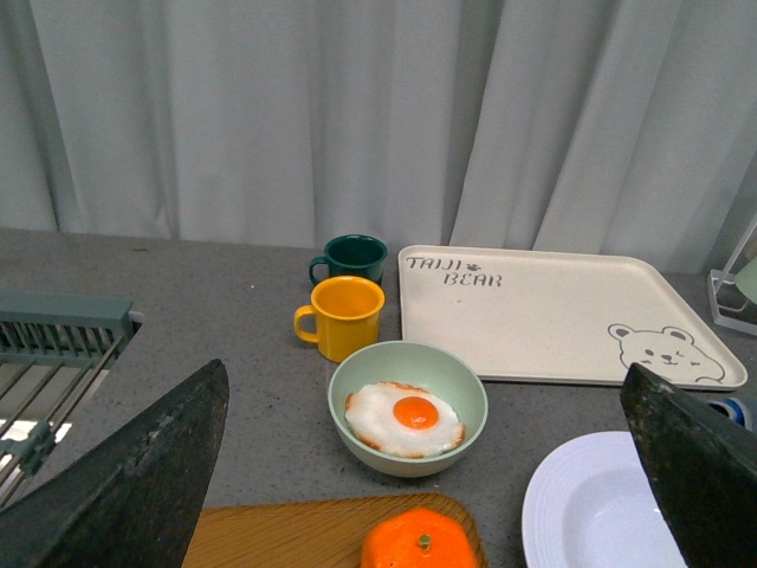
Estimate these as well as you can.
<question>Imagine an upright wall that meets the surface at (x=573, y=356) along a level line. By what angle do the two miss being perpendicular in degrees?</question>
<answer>1</answer>
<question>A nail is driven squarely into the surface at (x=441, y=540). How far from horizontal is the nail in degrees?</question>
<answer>83</answer>
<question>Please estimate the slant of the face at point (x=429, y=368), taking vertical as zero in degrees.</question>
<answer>25</answer>
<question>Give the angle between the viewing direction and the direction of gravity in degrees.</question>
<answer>58</answer>
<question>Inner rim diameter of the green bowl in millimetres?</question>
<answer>129</answer>
